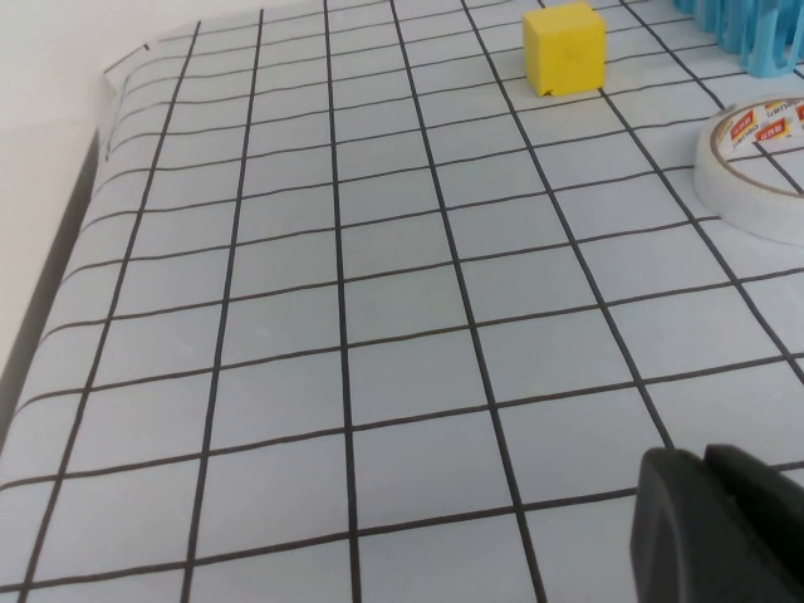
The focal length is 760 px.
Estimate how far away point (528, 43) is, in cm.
43.2
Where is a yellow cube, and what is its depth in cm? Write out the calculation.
Pixel: (564, 47)
Edges: (524, 51), (605, 47)
Apparent size = √((605 - 524)² + (51 - 47)²) = 81 px
True size ≈ 4.4 cm
Depth = focal length · true size / apparent size = 760 · 4.4 / 81 = 41.3 cm
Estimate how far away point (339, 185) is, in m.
0.391
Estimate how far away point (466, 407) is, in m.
0.262
